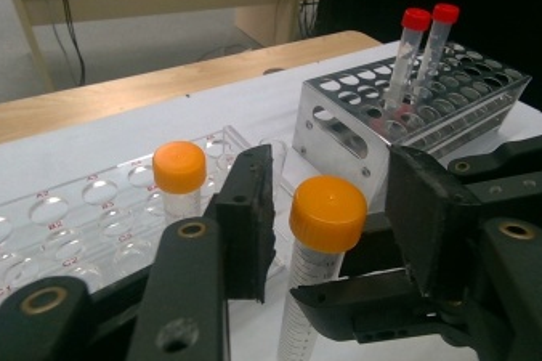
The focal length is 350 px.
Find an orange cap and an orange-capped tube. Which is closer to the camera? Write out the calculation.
Orange cap: pixel (329, 209), depth ~ 9.5 cm
Orange-capped tube: pixel (178, 156), depth ~ 13.9 cm
Comparison: 9.5 < 13.9
Answer: orange cap
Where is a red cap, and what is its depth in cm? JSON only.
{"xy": [416, 16], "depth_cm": 27.6}
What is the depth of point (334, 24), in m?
1.484
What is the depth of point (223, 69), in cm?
48.8
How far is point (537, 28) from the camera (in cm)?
89.7
